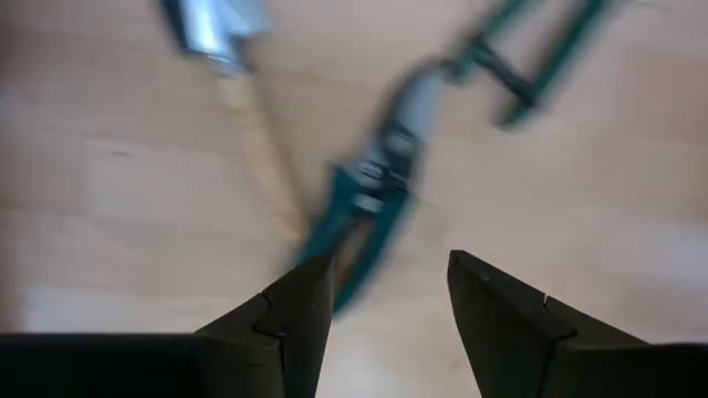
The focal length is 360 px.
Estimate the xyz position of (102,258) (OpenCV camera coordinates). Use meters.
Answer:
(-0.150, 0.033, 0.209)

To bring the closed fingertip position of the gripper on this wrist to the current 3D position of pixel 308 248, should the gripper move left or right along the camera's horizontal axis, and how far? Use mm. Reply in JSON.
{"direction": "left", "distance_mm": 38}

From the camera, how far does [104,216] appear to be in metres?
0.200

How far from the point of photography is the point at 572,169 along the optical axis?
0.722 ft

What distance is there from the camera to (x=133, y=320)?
22.6 centimetres

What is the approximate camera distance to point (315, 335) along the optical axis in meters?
0.080

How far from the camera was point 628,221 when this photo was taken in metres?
0.238

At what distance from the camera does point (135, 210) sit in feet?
0.658

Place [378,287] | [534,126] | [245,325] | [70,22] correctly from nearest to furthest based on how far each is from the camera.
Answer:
[245,325]
[70,22]
[534,126]
[378,287]

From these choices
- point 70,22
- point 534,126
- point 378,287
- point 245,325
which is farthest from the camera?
point 378,287

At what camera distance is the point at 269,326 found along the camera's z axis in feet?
0.200

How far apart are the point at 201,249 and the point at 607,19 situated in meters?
0.261

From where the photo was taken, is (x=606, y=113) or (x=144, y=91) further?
(x=606, y=113)

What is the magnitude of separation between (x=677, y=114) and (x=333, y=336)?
25.8cm

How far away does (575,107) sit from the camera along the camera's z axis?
20.6cm

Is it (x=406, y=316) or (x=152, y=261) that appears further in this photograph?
(x=406, y=316)

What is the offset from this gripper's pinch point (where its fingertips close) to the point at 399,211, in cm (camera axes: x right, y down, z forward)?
(1.4, -1.4, 9.7)

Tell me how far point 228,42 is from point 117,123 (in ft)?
0.236

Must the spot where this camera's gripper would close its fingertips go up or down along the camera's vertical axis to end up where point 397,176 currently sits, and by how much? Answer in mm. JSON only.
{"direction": "up", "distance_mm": 34}

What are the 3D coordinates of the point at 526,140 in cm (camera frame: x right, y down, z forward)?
(9.9, -3.6, 21.0)

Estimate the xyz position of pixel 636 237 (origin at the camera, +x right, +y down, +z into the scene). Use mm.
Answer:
(192, 24, 244)

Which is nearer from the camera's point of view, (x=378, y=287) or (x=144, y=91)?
(x=144, y=91)

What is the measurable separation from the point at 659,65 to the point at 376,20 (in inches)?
6.50

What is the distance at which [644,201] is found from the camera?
234 mm

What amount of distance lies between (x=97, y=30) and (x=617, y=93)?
277 millimetres

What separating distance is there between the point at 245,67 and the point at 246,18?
0.023 m

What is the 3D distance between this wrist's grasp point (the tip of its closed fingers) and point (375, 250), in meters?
0.103
